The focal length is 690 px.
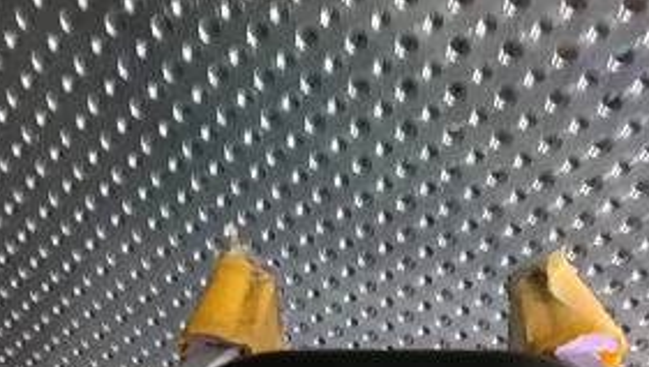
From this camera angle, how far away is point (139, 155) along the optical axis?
339 mm

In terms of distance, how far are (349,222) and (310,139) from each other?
0.051m

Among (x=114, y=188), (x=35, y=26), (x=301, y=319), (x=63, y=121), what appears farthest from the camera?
(x=301, y=319)

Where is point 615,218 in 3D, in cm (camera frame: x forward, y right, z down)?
(29.8, 12.8, 1.5)

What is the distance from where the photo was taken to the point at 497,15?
252 mm

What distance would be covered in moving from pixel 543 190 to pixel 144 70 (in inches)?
7.09

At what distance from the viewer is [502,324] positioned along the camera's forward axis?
35.8 centimetres

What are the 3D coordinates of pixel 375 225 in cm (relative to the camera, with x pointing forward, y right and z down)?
(33.3, 2.4, 2.0)

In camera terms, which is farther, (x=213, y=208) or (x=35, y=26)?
(x=213, y=208)

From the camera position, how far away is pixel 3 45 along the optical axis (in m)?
0.314

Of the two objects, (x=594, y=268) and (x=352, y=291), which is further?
(x=352, y=291)

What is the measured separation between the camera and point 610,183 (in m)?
0.287

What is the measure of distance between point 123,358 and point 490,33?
32.2cm

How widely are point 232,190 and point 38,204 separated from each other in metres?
0.111

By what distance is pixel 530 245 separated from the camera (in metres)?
0.323

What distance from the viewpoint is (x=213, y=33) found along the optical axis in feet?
0.948

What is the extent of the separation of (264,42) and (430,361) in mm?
212

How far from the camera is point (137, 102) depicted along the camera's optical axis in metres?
0.322

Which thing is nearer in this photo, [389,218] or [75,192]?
[389,218]

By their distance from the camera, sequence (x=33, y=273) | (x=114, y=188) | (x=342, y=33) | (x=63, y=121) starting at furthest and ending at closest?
(x=33, y=273)
(x=114, y=188)
(x=63, y=121)
(x=342, y=33)

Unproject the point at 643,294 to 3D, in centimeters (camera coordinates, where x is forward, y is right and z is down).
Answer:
(32.2, 15.2, 5.3)

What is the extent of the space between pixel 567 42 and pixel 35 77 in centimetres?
22.8

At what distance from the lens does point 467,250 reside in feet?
1.081
